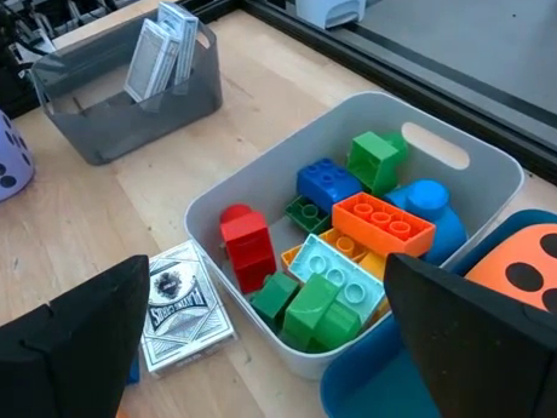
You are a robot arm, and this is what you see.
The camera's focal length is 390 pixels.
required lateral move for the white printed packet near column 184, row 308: left
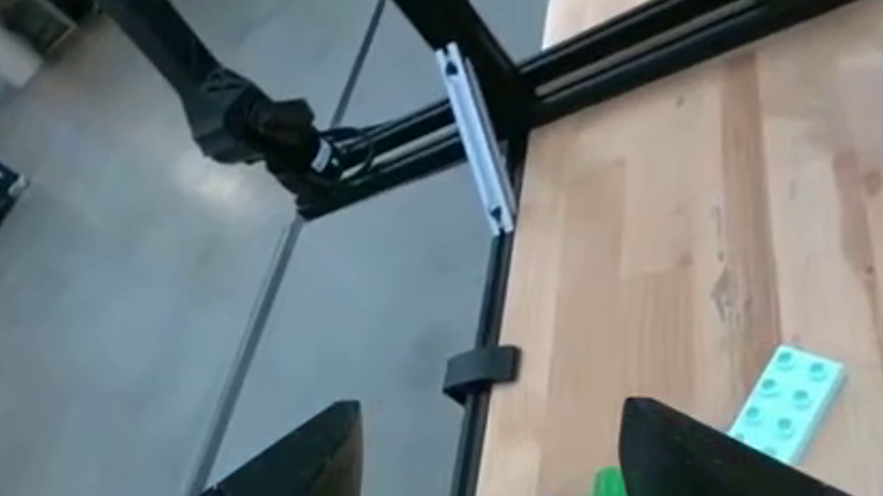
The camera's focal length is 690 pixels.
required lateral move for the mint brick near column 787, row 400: right
